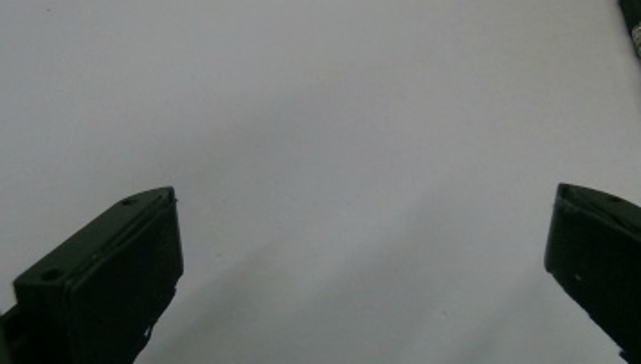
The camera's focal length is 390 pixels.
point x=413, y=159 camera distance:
153 millimetres.
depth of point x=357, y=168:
150 millimetres.
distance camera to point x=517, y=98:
176 millimetres.
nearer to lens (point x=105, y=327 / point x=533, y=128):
Point x=105, y=327.
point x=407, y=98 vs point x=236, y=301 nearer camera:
Point x=236, y=301.
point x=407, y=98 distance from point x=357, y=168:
46 millimetres.
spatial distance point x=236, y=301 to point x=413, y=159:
84 millimetres.
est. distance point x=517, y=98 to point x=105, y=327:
179 millimetres.
